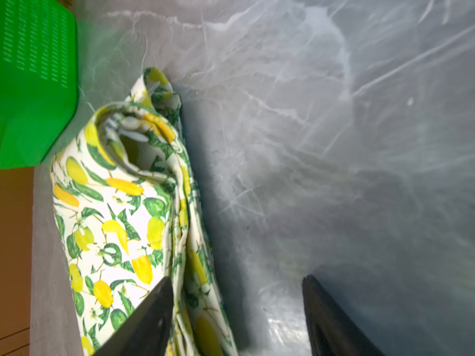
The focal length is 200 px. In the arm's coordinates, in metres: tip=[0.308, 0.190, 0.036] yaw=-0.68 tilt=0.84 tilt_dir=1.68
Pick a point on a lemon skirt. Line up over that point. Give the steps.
Lemon skirt: at (134, 238)
Spot straight below the gripper: (261, 270)
Gap right in the image ≈ -0.094 m
Gap up in the image ≈ 0.009 m
Image right, in the arm's axes = (cos(yaw), sin(yaw)) = (cos(-0.68), sin(-0.68)) = (0.778, -0.629)
Image up, in the arm's axes = (-sin(yaw), cos(yaw)) = (0.629, 0.778)
Move = gap right × image right + gap up × image up = -0.094 × (0.778, -0.629) + 0.009 × (0.629, 0.778) = (-0.067, 0.066) m
New position = tip + move = (0.308, 0.190) + (-0.067, 0.066) = (0.241, 0.256) m
Distance to move = √((-0.067)² + 0.066²) = 0.094 m
Already lined up (within 0.02 m)? 0.094 ≥ 0.02, so no
